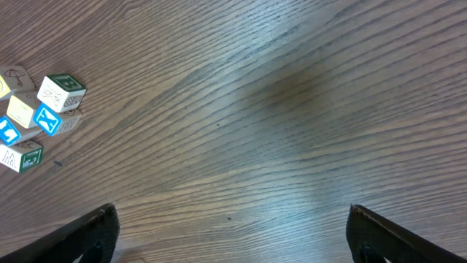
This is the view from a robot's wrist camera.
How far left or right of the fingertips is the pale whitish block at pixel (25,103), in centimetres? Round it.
left 24 centimetres
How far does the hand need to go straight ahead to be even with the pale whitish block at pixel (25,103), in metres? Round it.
around 0.18 metres
